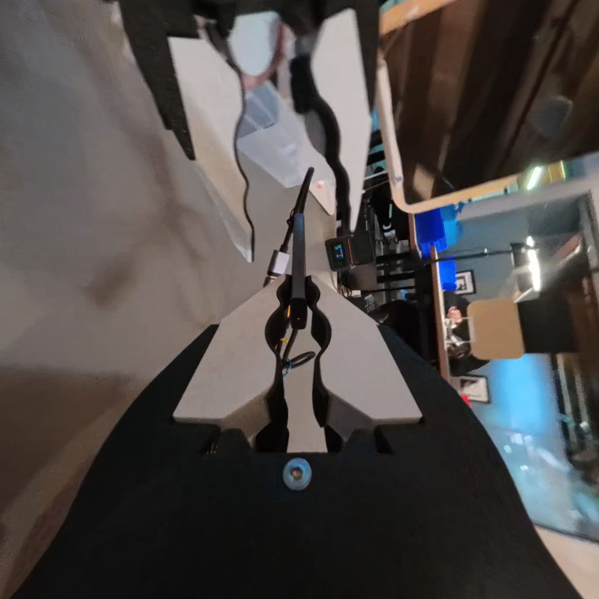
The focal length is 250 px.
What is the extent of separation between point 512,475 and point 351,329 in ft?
14.024

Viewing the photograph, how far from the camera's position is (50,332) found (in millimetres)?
172

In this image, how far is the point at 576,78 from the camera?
41.5cm

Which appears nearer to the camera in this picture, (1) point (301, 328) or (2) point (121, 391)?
(1) point (301, 328)

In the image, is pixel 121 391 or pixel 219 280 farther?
pixel 219 280

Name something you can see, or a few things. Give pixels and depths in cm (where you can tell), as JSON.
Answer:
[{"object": "hub", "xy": [298, 246], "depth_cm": 15.5}, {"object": "lit display", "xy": [340, 256], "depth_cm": 56.3}, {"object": "clear plastic box", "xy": [275, 146]}]

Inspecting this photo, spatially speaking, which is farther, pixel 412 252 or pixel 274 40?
pixel 412 252

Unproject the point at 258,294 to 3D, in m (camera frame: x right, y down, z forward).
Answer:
(-0.019, -0.002, 0.114)

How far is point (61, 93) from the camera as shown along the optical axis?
0.190 meters

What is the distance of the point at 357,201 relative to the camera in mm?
154

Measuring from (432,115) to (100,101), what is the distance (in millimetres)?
519

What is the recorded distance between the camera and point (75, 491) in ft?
0.578

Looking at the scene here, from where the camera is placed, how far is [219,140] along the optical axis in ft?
0.376

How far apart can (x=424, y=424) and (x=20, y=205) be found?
257 millimetres

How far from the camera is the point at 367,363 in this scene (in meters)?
0.080

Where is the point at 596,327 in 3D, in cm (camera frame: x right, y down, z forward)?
(332.7, 30.9, 281.6)

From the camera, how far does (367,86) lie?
0.402 ft

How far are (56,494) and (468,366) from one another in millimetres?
2427
